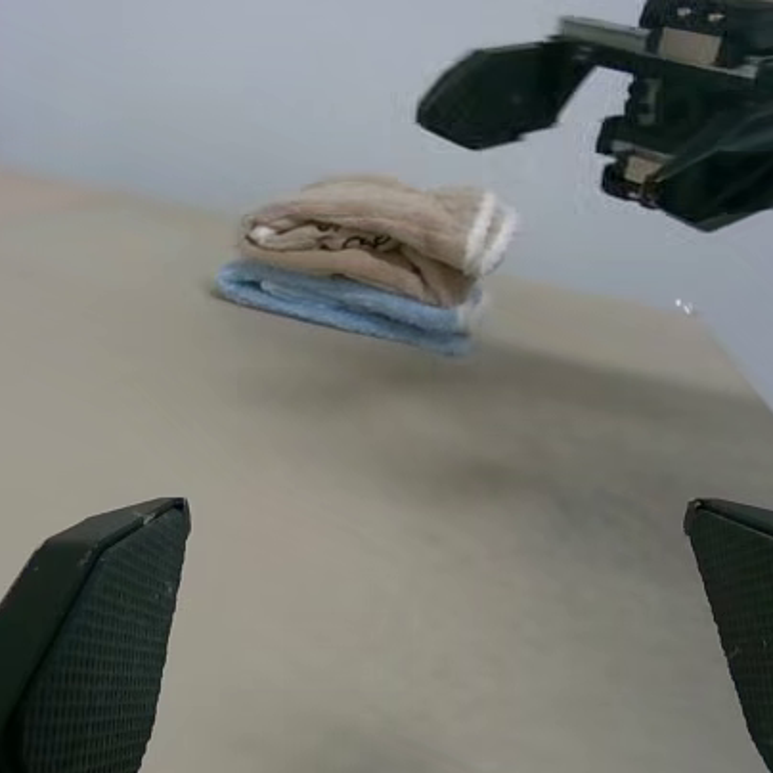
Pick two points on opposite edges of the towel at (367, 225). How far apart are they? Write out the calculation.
True size ≈ 15.4 cm
Edges: (273, 203), (502, 258)
Apparent size = √((502 - 273)² + (258 - 203)²) = 236 px
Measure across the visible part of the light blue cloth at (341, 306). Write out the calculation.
True size ≈ 17.1 cm
Edges: (219, 290), (467, 324)
Apparent size = √((467 - 219)² + (324 - 290)²) = 250 px
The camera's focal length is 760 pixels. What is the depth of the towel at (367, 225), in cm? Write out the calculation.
Depth = focal length · true size / apparent size = 760 · 15.4 / 236 = 49.6 cm
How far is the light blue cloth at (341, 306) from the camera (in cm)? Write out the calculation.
Depth = focal length · true size / apparent size = 760 · 17.1 / 250 = 52.0 cm
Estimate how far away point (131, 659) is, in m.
0.081
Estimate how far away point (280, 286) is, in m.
0.506
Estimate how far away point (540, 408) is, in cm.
41.8
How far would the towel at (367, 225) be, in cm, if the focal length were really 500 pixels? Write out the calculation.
Depth = focal length · true size / apparent size = 500 · 15.4 / 236 = 32.6 cm
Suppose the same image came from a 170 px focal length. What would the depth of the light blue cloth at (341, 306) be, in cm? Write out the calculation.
Depth = focal length · true size / apparent size = 170 · 17.1 / 250 = 11.6 cm
